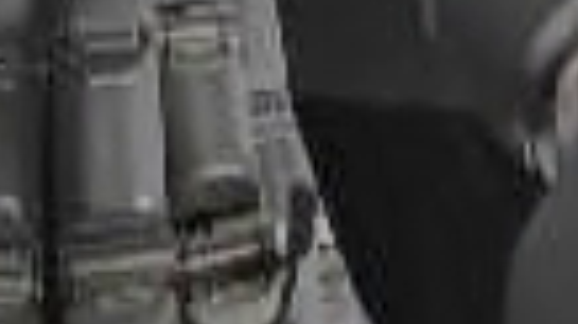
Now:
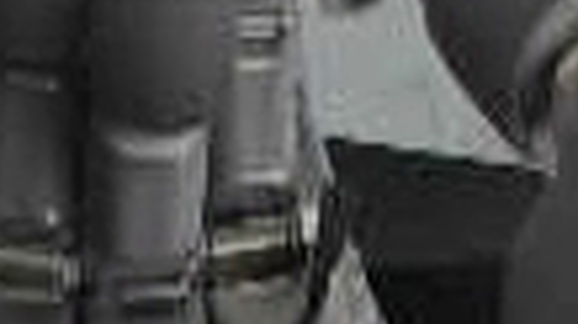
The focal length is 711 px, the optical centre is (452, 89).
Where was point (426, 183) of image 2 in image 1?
out of view
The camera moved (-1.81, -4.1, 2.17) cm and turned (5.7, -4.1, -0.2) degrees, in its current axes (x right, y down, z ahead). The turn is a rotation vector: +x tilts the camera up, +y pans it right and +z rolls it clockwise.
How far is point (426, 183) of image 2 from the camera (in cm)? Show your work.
Match in image 1: out of view, so can't triangulate
Depth ≈ 32.7 cm
